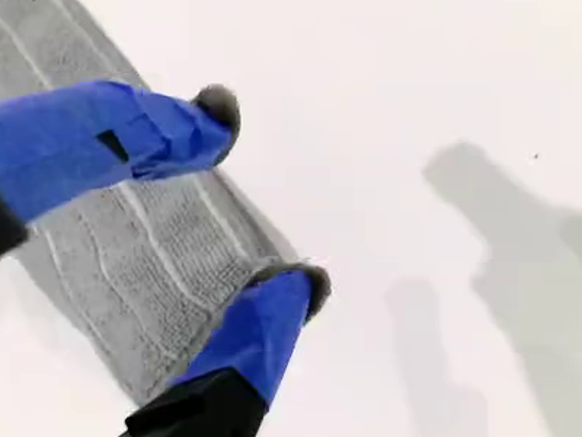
The camera sees pixel x=312, y=115 at a depth of 8.6 in.
Between pixel x=457, y=29 and pixel x=258, y=37, the nearer to the camera turns out to be pixel x=457, y=29.
The estimated depth of pixel x=451, y=313 from the camera is 7.9 in.
Looking through the camera, pixel x=425, y=410 is about 8.5 in away.
From the viewpoint of this photo, pixel x=475, y=127 is 7.2 in away.
